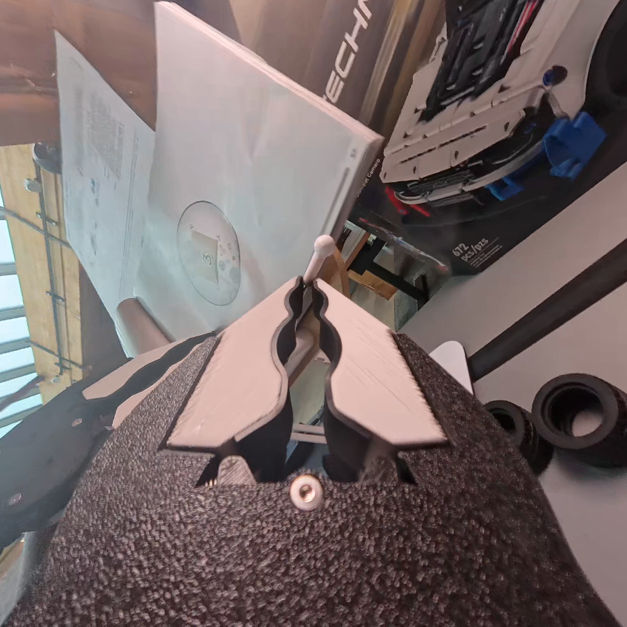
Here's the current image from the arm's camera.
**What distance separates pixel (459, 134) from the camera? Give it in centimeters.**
24.0 cm

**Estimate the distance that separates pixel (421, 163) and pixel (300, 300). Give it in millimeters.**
218 mm

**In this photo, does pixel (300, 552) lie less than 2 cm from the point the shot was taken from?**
nope

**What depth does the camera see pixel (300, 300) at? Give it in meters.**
0.130 m

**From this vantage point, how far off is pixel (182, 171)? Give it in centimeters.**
22.0 cm

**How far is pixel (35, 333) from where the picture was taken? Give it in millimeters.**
4326 mm

